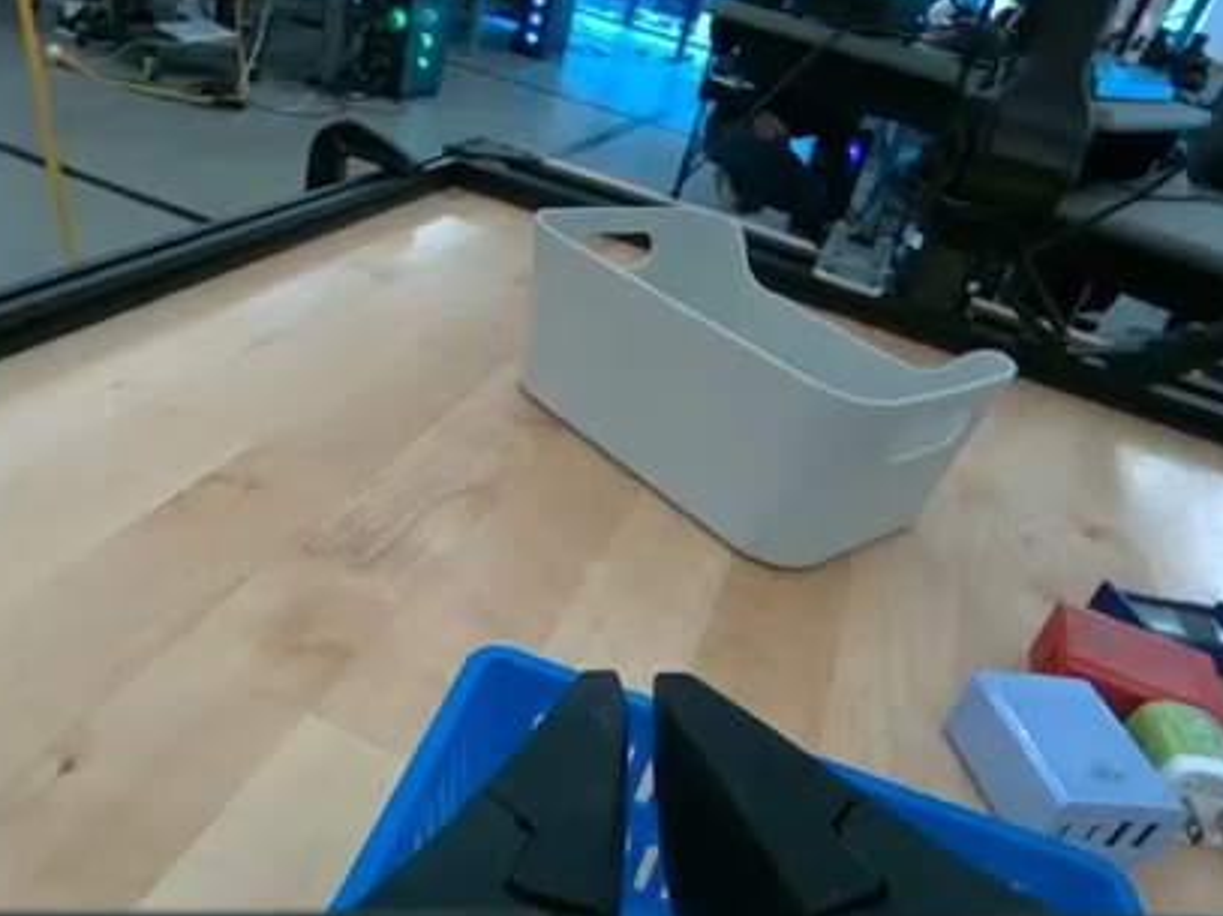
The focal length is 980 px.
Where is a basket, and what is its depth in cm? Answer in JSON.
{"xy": [794, 436], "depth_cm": 37.0}
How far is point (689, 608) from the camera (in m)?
0.370
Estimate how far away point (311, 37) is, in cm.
473.1
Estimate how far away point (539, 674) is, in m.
0.234
